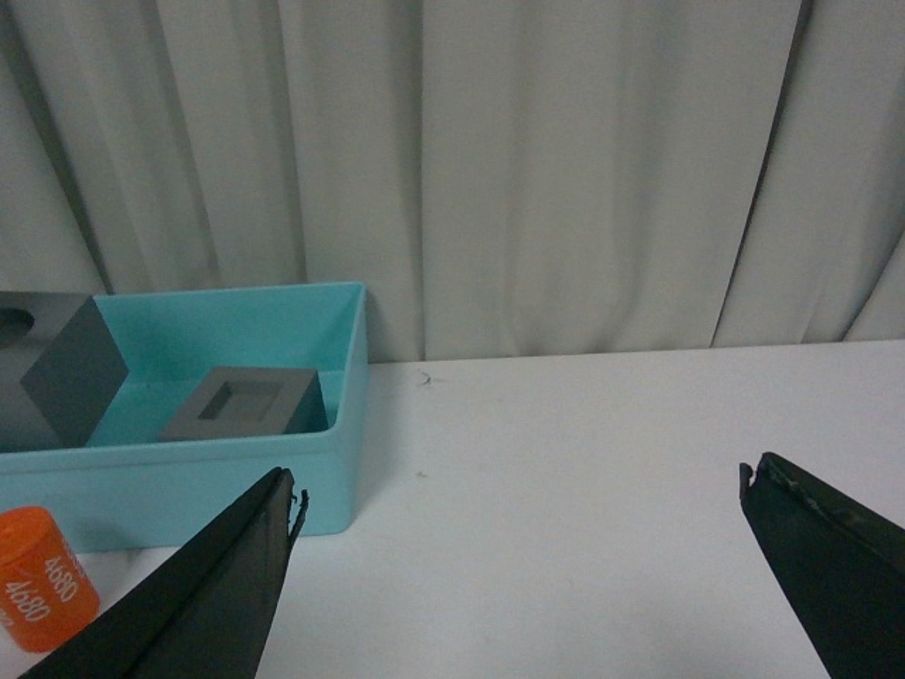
| the orange cylinder at (36, 573) target offset from the jaw tips | 24.6 cm left, 20.1 cm down, 13.3 cm forward. |
